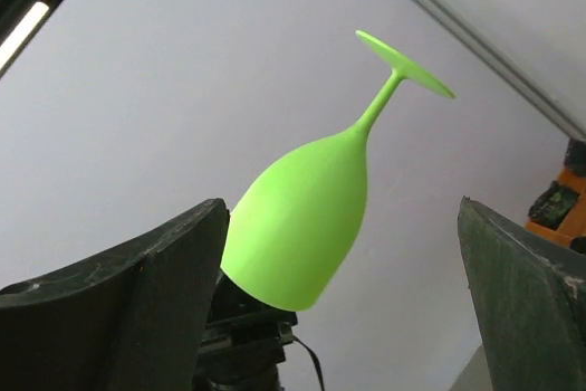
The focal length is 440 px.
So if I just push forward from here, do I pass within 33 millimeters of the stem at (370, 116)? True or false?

false

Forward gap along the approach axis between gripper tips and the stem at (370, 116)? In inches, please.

Around 4.5 inches forward.

